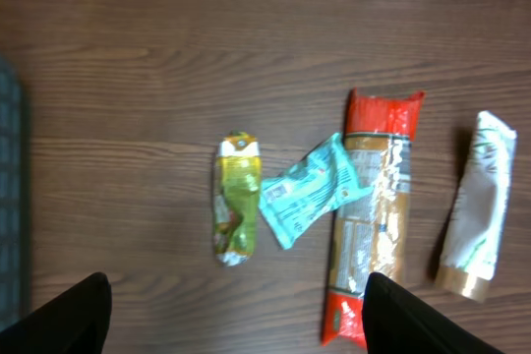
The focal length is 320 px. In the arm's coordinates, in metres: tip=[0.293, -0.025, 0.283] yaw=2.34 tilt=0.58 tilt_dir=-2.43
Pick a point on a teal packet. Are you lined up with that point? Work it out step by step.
Teal packet: pixel (317, 186)
Spot straight below the gripper: (222, 236)
Offset right in the image ≈ 0.109 m
Offset up in the image ≈ 0.058 m
Image right, in the arm's axes = (cos(yaw), sin(yaw)) = (cos(2.34), sin(2.34)) = (-0.696, 0.718)
Image up, in the arm's axes = (-sin(yaw), cos(yaw)) = (-0.718, -0.696)
Move = offset right · image right + offset up · image up = 0.109 · (-0.696, 0.718) + 0.058 · (-0.718, -0.696) = (-0.118, 0.038) m
Goal = tip + move = (0.293, -0.025) + (-0.118, 0.038) = (0.175, 0.013) m
Length of the move = √((-0.118)² + 0.038²) = 0.124 m
Lined up (within 0.02 m)? 0.124 ≥ 0.02, so no
